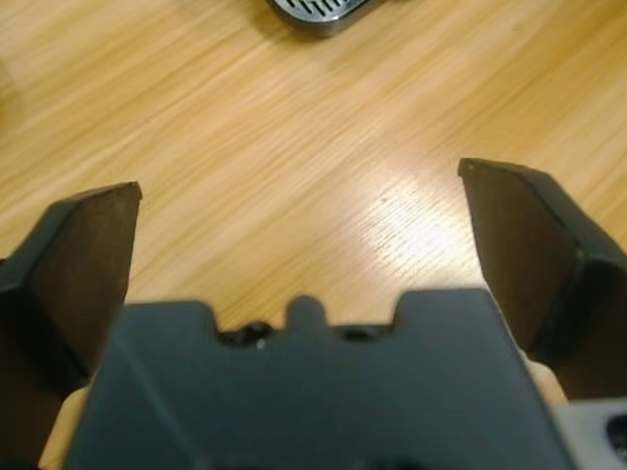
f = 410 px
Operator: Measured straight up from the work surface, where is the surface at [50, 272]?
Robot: About 16.9 cm
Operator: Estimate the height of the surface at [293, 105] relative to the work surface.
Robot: About 0.0 cm
